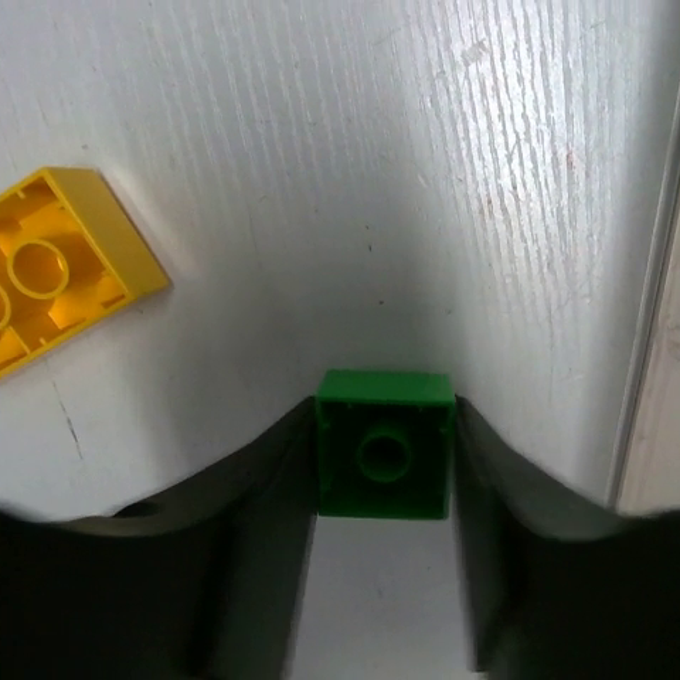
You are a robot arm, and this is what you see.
### Which side of the yellow brick located at 41,276 would I tap, left or right as seen in the image, to move it farther from the small green brick located at 383,442?
Right.

### Would someone who claims the yellow brick located at 41,276 lies right of the image centre be mistaken?
Yes.

